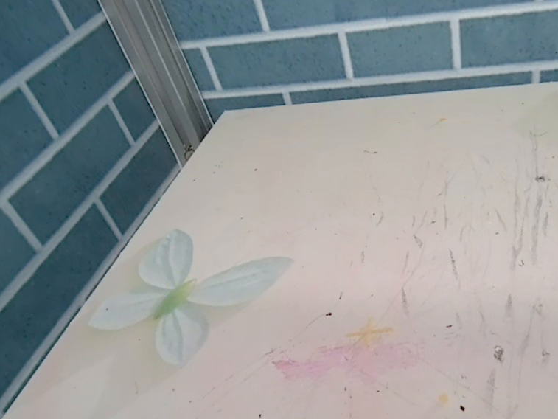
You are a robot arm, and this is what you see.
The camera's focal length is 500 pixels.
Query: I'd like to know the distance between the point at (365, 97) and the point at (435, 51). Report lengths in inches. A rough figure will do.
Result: Looks like 3 in.
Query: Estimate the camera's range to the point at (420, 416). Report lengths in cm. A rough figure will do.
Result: Its depth is about 20 cm.
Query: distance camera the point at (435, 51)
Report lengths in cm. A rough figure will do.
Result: The depth is 42 cm.
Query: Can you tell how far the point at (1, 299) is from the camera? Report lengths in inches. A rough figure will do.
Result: Maybe 14 in.
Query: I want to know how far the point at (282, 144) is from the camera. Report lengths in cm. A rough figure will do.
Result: Estimated at 43 cm.
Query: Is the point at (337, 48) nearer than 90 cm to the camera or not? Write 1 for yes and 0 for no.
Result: 1
